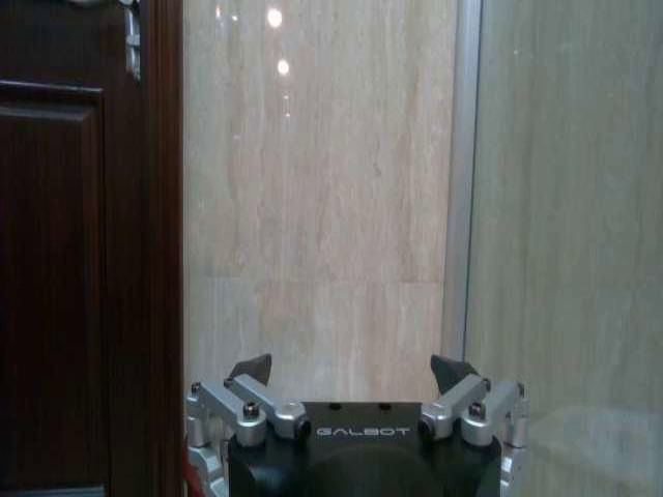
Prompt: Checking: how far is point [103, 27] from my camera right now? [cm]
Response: I'd say 65.7 centimetres.

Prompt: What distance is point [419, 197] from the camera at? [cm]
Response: Roughly 66.4 centimetres.

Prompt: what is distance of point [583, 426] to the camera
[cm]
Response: 37.2 centimetres or so.

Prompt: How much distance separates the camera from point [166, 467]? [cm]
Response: Approximately 60.3 centimetres.

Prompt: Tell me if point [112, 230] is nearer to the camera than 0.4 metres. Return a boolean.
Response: False

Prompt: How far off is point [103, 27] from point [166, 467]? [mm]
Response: About 649 millimetres apart.

